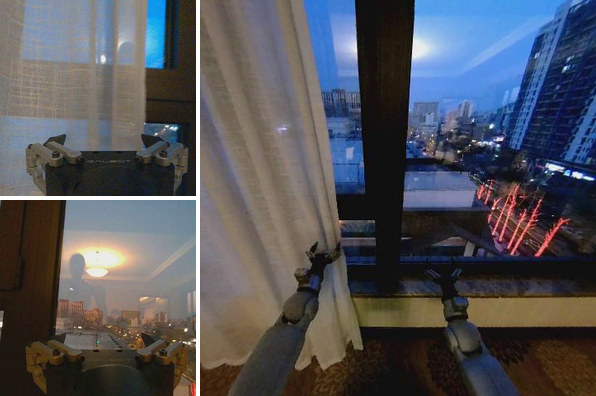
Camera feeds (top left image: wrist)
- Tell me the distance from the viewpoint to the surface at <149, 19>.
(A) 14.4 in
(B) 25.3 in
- (A) 14.4 in
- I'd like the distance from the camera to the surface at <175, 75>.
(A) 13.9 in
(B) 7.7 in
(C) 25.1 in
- (A) 13.9 in
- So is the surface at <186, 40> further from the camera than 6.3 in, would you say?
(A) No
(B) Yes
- (B) Yes
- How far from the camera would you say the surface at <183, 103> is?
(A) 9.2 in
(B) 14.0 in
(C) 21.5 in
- (B) 14.0 in
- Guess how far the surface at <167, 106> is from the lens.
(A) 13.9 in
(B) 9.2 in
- (A) 13.9 in
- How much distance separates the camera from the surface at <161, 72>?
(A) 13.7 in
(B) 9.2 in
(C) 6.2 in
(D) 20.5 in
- (A) 13.7 in
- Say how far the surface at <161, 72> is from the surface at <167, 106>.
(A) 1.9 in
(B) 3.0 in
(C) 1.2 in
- (B) 3.0 in
